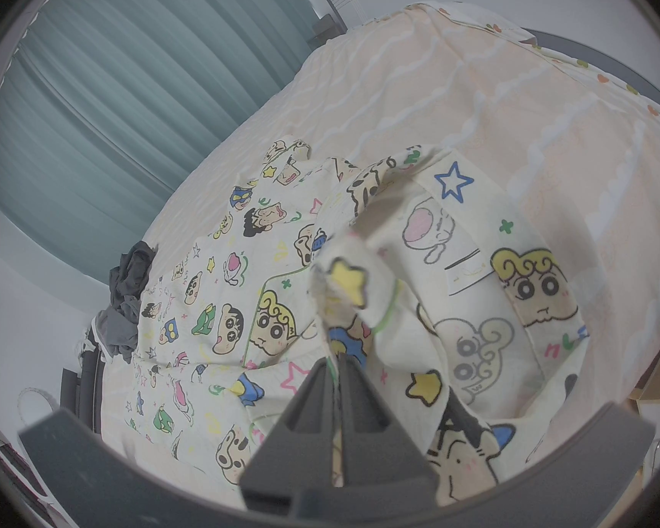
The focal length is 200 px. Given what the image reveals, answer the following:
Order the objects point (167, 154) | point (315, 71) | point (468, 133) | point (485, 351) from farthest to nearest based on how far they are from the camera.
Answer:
point (167, 154) > point (315, 71) > point (468, 133) > point (485, 351)

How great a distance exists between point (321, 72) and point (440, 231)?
535mm

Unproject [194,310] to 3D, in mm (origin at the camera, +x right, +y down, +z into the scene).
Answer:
(-192, 67, 245)

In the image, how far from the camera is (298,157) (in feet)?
0.800

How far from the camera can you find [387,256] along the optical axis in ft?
0.442

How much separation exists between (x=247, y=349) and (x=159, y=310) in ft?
1.079

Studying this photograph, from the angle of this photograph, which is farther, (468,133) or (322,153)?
(322,153)

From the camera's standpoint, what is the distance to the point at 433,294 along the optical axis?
0.347 feet

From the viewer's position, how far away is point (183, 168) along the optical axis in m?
1.246

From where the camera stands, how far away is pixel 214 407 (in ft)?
0.407

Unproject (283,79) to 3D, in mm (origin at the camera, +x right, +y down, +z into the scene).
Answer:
(-339, -1317, 1059)

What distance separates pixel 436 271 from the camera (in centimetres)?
11.0

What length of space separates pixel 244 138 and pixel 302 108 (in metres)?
0.339

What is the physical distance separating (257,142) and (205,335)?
19.12 inches

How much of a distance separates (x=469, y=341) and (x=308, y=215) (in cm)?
16.9

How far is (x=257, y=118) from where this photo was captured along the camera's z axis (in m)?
0.707

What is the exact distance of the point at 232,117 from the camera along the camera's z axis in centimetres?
112.8

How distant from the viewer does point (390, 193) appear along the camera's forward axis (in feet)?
0.473

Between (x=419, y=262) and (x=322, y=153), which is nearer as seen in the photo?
(x=419, y=262)

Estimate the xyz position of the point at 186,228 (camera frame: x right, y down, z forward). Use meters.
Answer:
(-0.384, -0.090, 0.453)

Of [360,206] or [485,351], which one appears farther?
[360,206]

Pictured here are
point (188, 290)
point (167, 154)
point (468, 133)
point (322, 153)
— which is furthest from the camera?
point (167, 154)

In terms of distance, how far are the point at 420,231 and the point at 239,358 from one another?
17.7 centimetres
